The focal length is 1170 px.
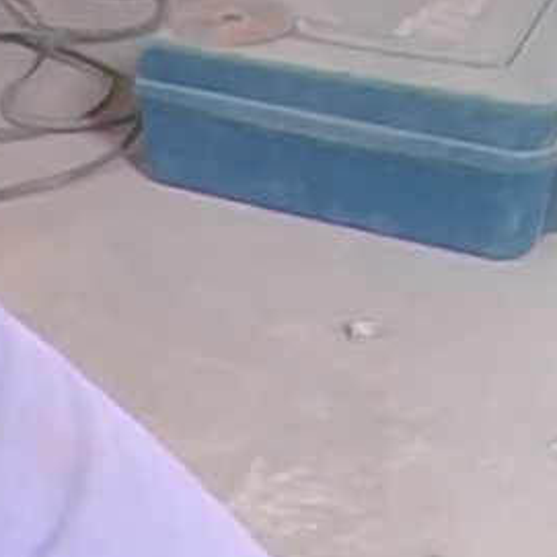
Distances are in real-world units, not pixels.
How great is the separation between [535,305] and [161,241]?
26.4 cm

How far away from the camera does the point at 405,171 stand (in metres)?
0.82

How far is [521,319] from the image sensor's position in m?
0.79

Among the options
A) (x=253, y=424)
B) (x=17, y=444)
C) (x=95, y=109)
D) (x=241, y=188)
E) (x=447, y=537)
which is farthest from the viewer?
(x=95, y=109)

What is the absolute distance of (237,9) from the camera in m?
0.87

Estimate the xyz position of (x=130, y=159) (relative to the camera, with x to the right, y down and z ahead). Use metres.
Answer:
(-0.117, -0.094, 0.934)

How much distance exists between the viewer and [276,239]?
854mm

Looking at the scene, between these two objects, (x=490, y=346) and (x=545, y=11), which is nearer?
(x=490, y=346)

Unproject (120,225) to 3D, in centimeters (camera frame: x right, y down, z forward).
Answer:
(-11.6, -3.9, 86.5)

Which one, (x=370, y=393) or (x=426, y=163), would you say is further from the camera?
(x=426, y=163)

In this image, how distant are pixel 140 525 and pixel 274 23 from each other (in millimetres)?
638

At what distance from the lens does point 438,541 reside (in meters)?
0.61

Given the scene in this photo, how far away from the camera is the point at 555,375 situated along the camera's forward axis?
732 millimetres

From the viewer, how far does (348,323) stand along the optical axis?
2.532 ft

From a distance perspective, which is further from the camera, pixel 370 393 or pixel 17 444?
pixel 370 393

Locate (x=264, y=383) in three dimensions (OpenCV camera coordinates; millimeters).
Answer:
(-9, 65, 724)

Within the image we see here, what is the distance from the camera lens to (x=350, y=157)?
2.714 ft

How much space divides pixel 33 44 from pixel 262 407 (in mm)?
544

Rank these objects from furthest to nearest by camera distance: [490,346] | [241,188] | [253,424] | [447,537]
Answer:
1. [241,188]
2. [490,346]
3. [253,424]
4. [447,537]

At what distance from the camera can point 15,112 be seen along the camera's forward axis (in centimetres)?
99.1

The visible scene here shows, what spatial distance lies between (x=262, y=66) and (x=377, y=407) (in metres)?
0.26

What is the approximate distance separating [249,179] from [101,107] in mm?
211

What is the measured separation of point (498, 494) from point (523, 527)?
2.6cm
